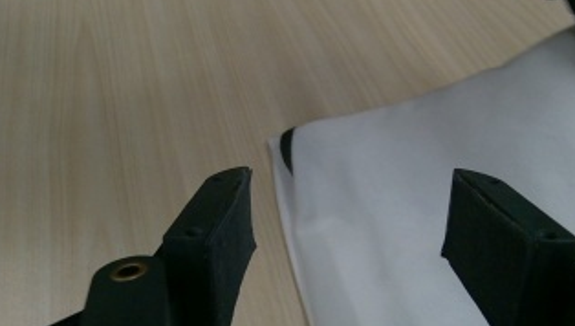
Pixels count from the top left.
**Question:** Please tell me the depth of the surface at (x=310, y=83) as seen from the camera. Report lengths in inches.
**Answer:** Its depth is about 9.4in.

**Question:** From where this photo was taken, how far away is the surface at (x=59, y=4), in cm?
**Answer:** The surface at (x=59, y=4) sits about 27.5cm away.

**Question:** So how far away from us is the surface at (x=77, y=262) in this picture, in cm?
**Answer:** I'd say 18.5cm.

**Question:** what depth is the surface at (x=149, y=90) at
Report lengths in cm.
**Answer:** 23.7cm, roughly.

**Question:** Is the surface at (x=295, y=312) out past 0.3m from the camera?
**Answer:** Nope.

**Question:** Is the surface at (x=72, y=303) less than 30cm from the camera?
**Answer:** Yep.

